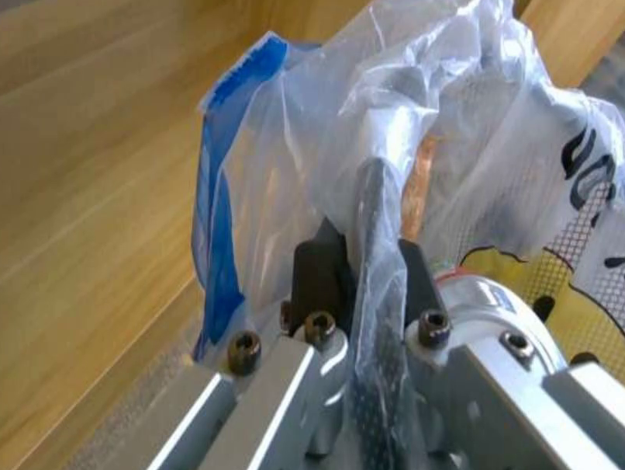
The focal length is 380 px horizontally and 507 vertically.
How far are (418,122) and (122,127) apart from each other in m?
0.459

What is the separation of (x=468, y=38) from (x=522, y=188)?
0.279ft

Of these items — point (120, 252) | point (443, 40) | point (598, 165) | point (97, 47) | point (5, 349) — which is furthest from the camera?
point (97, 47)

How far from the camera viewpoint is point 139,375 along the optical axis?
45.2 cm

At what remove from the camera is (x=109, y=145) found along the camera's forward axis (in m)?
0.478

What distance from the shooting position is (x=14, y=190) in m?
0.413

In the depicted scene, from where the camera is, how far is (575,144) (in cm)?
22.1

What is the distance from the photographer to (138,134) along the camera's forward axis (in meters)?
0.500

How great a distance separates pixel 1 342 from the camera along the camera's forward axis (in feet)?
1.141

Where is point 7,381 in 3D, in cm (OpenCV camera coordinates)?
(-27.3, 9.8, 33.6)

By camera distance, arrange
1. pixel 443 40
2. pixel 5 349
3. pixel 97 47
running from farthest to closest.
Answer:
pixel 97 47
pixel 5 349
pixel 443 40

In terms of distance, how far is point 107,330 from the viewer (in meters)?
0.382

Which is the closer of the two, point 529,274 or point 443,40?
point 443,40

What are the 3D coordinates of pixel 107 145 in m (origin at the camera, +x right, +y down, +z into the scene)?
(-0.258, -0.084, 0.477)

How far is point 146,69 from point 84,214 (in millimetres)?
209

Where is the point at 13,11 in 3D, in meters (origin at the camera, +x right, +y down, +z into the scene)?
(-0.412, -0.231, 0.522)

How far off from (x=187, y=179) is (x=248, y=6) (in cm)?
32.7

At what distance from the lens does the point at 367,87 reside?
0.151 meters

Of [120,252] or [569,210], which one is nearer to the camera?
[569,210]

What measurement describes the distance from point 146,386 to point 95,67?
1.100 feet

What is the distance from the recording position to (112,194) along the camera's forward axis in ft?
1.473

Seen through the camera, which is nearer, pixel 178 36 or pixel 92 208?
pixel 92 208

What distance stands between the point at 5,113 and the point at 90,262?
0.619ft
